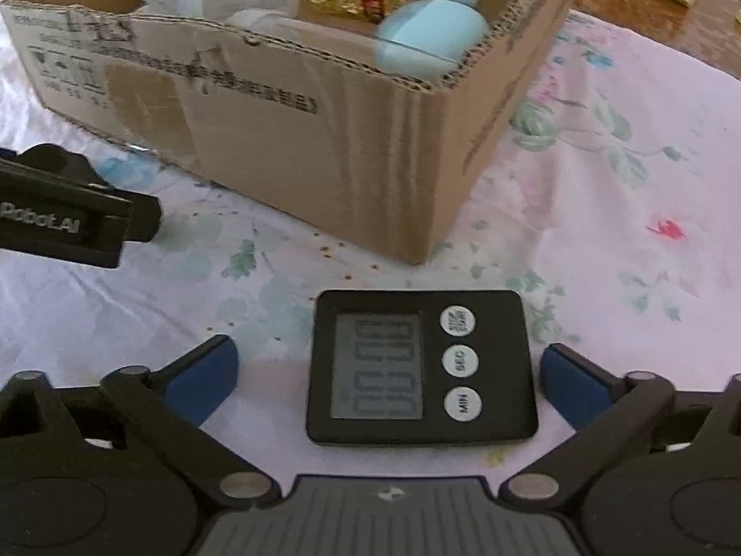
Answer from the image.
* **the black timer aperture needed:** 6.7 cm
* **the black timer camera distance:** 14.3 cm
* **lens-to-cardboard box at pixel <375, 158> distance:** 13.4 cm
